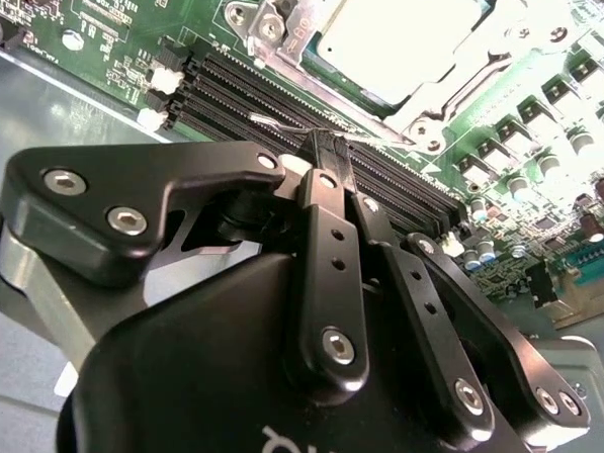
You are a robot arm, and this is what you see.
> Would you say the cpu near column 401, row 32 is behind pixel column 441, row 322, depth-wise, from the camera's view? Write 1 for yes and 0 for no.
1
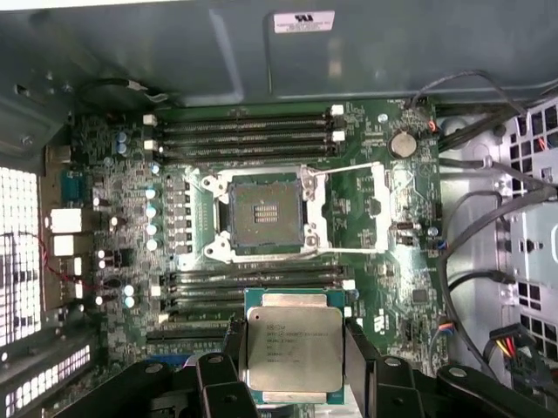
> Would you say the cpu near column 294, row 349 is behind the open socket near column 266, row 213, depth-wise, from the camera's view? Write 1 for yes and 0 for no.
0
